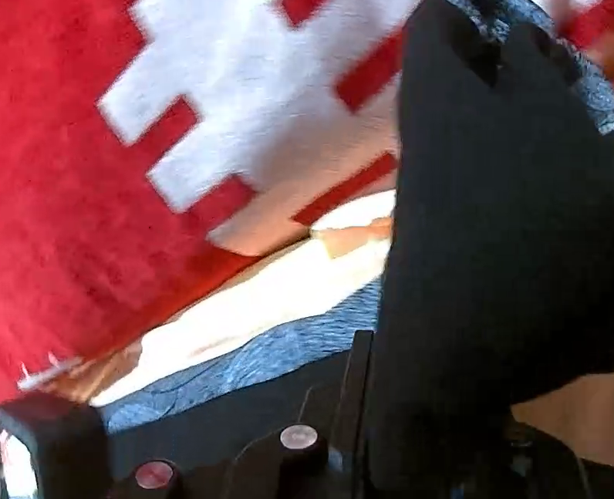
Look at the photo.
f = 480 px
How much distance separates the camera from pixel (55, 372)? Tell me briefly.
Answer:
It's roughly 16.8 inches from the lens.
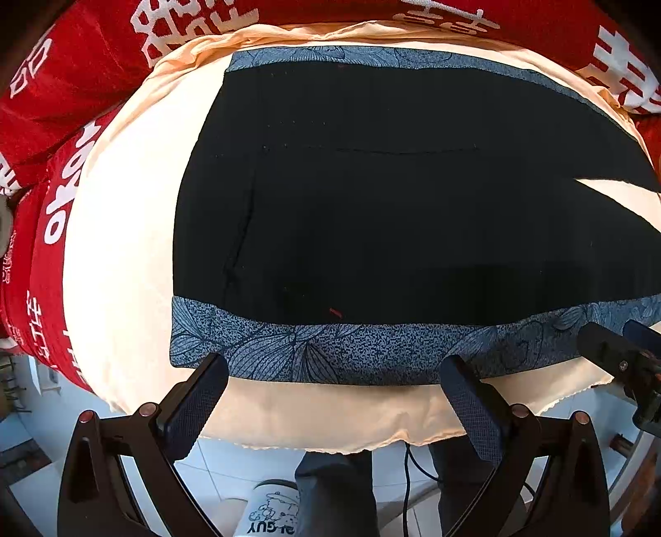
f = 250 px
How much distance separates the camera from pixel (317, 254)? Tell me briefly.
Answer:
It's roughly 7.7 inches from the lens.
